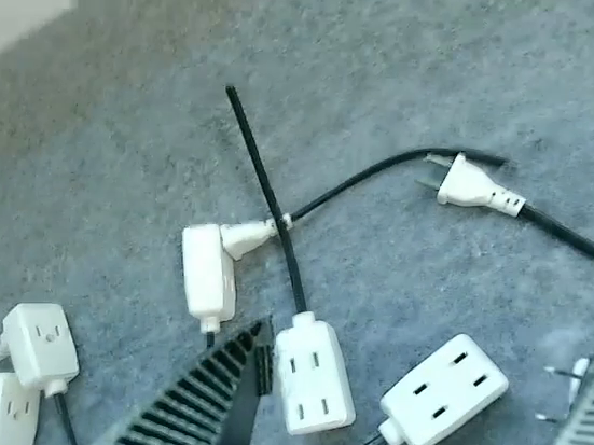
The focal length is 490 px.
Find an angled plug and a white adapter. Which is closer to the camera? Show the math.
Angled plug: at (467, 185), depth ≈ 26.3 cm
White adapter: at (457, 381), depth ≈ 22.0 cm
Depths: 22.0 < 26.3
Closer: white adapter
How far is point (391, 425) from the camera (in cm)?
22.6
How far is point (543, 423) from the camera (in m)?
0.219
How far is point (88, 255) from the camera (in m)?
0.350
